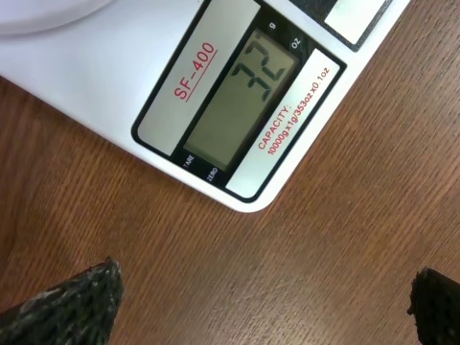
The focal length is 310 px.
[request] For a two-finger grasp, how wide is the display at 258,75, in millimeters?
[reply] 19 mm or so.
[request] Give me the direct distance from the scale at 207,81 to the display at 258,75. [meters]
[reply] ~0.019 m
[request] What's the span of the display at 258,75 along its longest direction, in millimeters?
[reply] About 52 mm.
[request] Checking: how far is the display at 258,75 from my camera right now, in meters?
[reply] It's about 0.117 m away.
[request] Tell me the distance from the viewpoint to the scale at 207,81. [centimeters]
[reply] About 11.5 cm from the camera.
